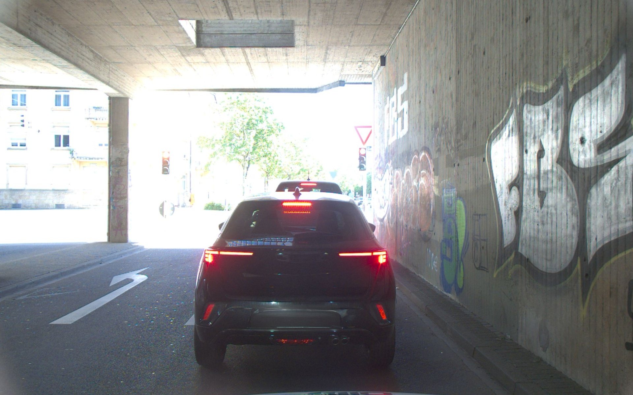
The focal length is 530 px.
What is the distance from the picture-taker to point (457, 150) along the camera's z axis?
748 centimetres

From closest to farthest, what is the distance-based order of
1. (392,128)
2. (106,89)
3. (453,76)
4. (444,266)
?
(453,76)
(444,266)
(392,128)
(106,89)

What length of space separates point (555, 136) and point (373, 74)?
11.1m

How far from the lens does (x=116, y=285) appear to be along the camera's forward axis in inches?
345

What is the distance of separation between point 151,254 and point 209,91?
6.30 m

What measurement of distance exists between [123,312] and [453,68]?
556 cm

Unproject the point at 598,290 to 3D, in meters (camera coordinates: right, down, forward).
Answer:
(2.07, 0.69, 3.97)

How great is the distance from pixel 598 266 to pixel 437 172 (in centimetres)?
465

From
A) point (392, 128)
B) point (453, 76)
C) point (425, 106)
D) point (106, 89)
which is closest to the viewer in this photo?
point (453, 76)

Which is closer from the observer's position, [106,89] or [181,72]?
[106,89]

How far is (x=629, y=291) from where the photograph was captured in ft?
11.9

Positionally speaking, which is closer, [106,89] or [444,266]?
[444,266]

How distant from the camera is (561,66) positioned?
456 centimetres

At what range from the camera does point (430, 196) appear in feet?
29.7

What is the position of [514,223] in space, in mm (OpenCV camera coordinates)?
(2004, 293, 5540)

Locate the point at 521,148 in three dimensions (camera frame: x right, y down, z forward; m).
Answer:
(2.00, -0.43, 5.31)

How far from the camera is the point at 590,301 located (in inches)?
161

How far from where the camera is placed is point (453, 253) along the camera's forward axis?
7.72 metres

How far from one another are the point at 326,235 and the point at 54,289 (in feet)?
19.5

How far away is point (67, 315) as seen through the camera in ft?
22.0

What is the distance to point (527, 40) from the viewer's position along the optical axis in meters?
5.25

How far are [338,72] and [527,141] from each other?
1069 centimetres
